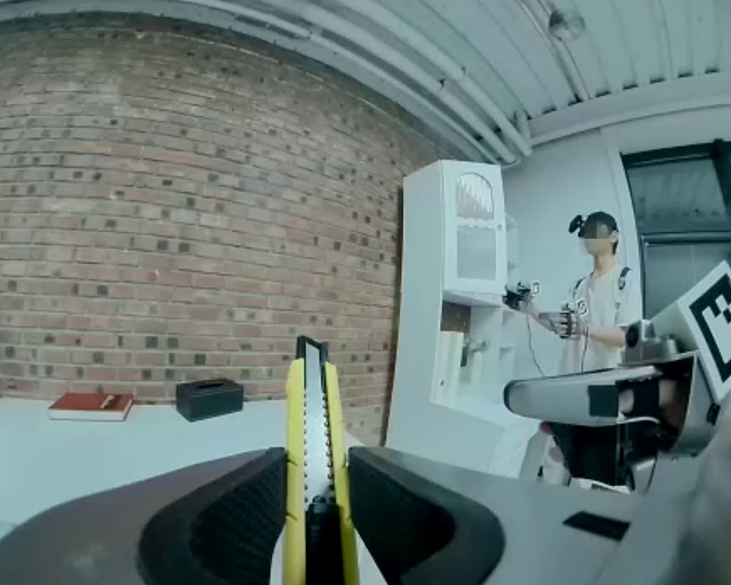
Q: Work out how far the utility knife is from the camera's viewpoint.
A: The range from the camera to the utility knife is 3.1 in.
